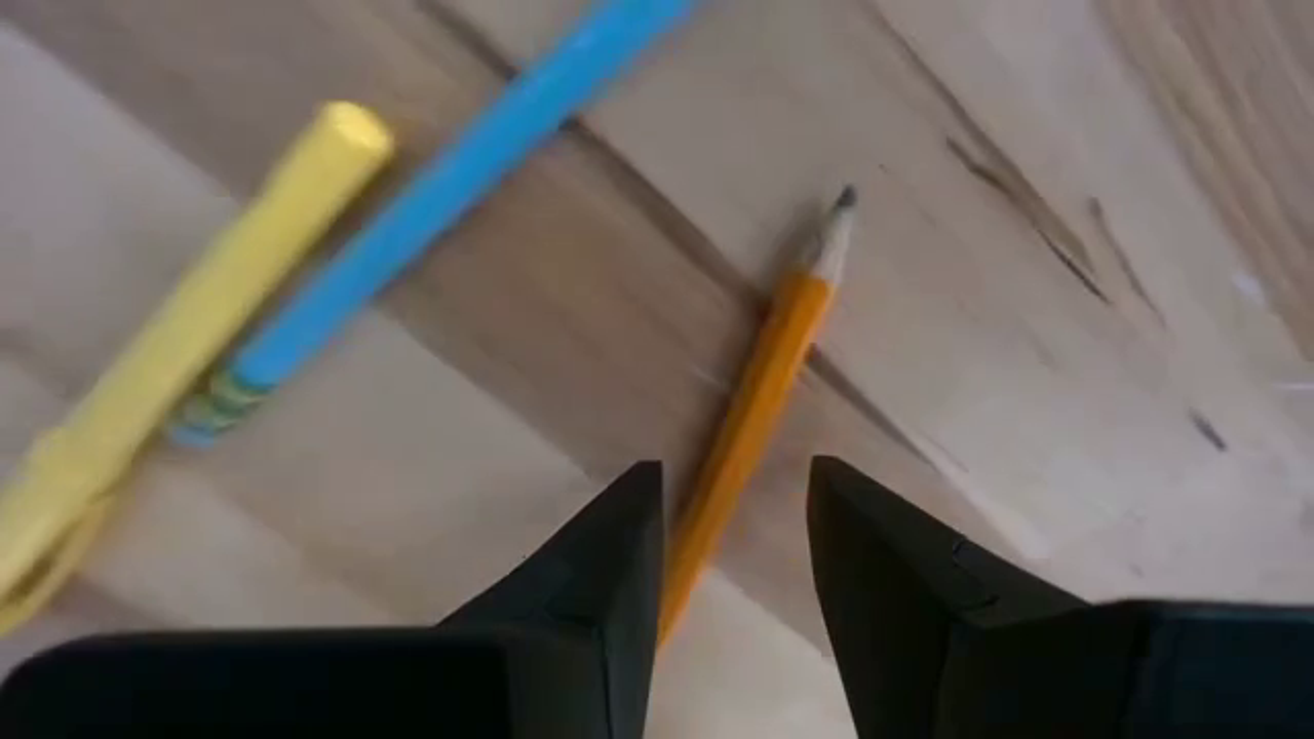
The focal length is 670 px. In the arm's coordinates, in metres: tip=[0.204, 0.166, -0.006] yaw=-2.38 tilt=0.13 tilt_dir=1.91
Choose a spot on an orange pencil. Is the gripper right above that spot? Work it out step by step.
Orange pencil: pixel (805, 294)
Spot straight below the gripper: (732, 461)
Error right in the image ≈ 0.010 m
Error up in the image ≈ 0.031 m
Image right, in the arm's axes = (cos(yaw), sin(yaw)) = (cos(-2.38), sin(-2.38)) = (-0.724, -0.690)
Image up, in the arm's axes = (-sin(yaw), cos(yaw)) = (0.690, -0.724)
Move = error right × image right + error up × image up = 0.010 × (-0.724, -0.690) + 0.031 × (0.690, -0.724) = (0.014, -0.029) m
Goal = tip + move = (0.204, 0.166) + (0.014, -0.029) = (0.218, 0.137) m
Length of the move = √(0.014² + (-0.029)²) = 0.032 m
Lined up (within 0.02 m)? 0.032 ≥ 0.02, so no
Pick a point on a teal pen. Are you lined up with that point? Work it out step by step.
Teal pen: pixel (555, 89)
Spot straight below the gripper: (732, 461)
Error right in the image ≈ -0.026 m
Error up in the image ≈ 0.059 m
Image right, in the arm's axes = (cos(yaw), sin(yaw)) = (cos(-2.38), sin(-2.38)) = (-0.724, -0.690)
Image up, in the arm's axes = (-sin(yaw), cos(yaw)) = (0.690, -0.724)
Move = error right × image right + error up × image up = -0.026 × (-0.724, -0.690) + 0.059 × (0.690, -0.724) = (0.060, -0.025) m
Goal = tip + move = (0.204, 0.166) + (0.060, -0.025) = (0.264, 0.141) m
Length of the move = √(0.060² + (-0.025)²) = 0.065 m
Lined up (within 0.02 m)? 0.065 ≥ 0.02, so no
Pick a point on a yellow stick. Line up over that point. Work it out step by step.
Yellow stick: pixel (56, 495)
Spot straight below the gripper: (732, 461)
Error right in the image ≈ -0.117 m
Error up in the image ≈ -0.006 m
Image right, in the arm's axes = (cos(yaw), sin(yaw)) = (cos(-2.38), sin(-2.38)) = (-0.724, -0.690)
Image up, in the arm's axes = (-sin(yaw), cos(yaw)) = (0.690, -0.724)
Move = error right × image right + error up × image up = -0.117 × (-0.724, -0.690) + (-0.006) × (0.690, -0.724) = (0.081, 0.085) m
Goal = tip + move = (0.204, 0.166) + (0.081, 0.085) = (0.285, 0.251) m
Length of the move = √(0.081² + 0.085²) = 0.117 m
Already lined up (within 0.02 m)? 0.117 ≥ 0.02, so no
